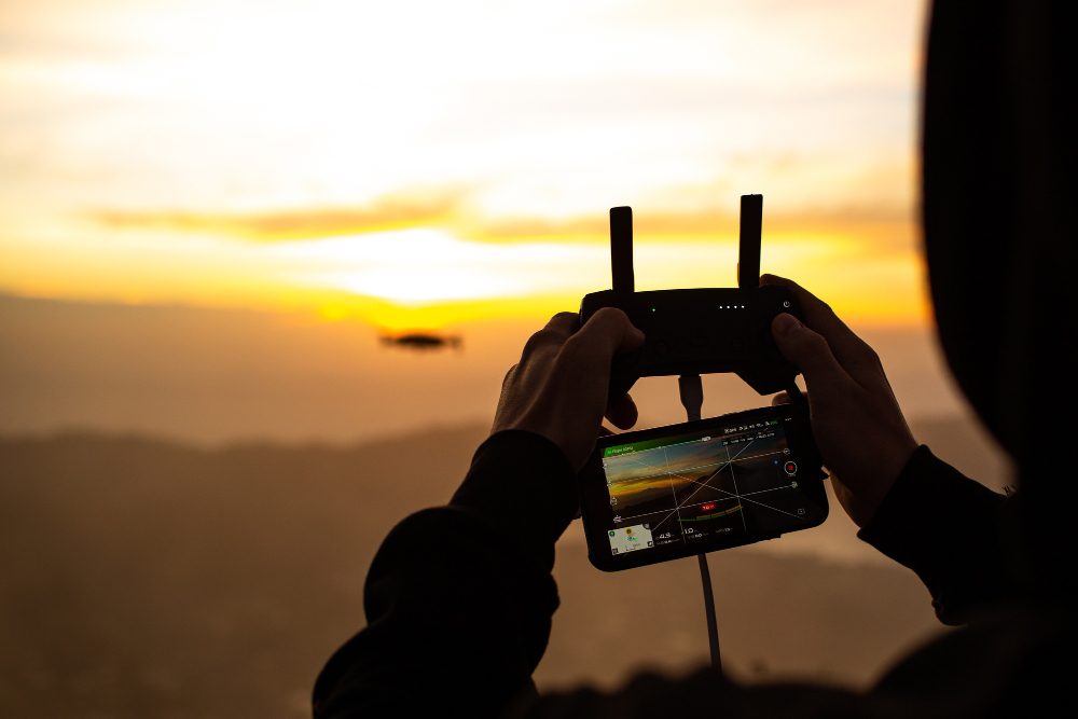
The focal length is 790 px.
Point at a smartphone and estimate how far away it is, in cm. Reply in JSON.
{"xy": [701, 487], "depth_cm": 49.2}
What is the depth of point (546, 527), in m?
0.349
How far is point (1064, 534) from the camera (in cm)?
23.0
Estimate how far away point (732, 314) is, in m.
0.529
